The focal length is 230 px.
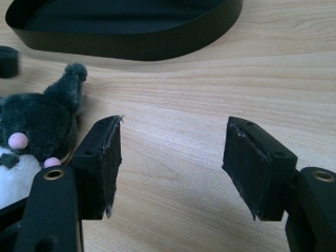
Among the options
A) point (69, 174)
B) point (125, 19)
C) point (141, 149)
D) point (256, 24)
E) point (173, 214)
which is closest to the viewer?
point (69, 174)

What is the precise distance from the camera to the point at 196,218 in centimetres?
12.7

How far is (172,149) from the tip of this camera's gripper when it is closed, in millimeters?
42

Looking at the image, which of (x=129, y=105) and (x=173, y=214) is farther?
(x=129, y=105)

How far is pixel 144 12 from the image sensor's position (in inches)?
9.99

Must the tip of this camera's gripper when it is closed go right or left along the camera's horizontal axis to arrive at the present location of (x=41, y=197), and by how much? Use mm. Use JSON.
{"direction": "left", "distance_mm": 34}

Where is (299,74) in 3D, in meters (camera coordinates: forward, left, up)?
(0.165, -0.092, 0.036)

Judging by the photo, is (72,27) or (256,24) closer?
(256,24)

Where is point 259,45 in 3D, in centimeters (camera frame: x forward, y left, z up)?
(18.9, -7.4, 6.5)

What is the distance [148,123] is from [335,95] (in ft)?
0.405

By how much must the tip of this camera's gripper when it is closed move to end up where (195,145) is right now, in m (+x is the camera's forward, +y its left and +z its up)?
(0.039, -0.016, -0.006)

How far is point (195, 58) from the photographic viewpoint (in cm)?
19.7

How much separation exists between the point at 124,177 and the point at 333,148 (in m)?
0.124

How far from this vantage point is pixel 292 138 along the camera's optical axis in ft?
0.462

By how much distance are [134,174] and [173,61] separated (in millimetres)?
106

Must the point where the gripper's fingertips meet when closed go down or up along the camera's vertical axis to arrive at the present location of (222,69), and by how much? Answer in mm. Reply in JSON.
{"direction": "up", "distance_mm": 51}

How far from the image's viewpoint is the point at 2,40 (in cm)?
30.5

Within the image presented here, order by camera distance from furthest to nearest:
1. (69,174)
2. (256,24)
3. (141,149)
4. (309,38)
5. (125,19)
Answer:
(125,19) > (256,24) > (309,38) > (141,149) > (69,174)

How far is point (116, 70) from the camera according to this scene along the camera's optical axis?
0.212 m

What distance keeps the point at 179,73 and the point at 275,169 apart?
0.447ft

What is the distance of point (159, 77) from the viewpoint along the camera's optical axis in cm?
19.4

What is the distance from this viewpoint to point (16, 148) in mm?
135

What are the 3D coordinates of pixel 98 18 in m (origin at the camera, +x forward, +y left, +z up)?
(0.271, 0.085, 0.131)

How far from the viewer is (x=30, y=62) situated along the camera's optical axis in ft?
0.840

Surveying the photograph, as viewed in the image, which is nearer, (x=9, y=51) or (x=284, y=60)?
(x=284, y=60)

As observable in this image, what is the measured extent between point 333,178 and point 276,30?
0.536 ft

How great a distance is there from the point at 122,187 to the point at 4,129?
0.085m
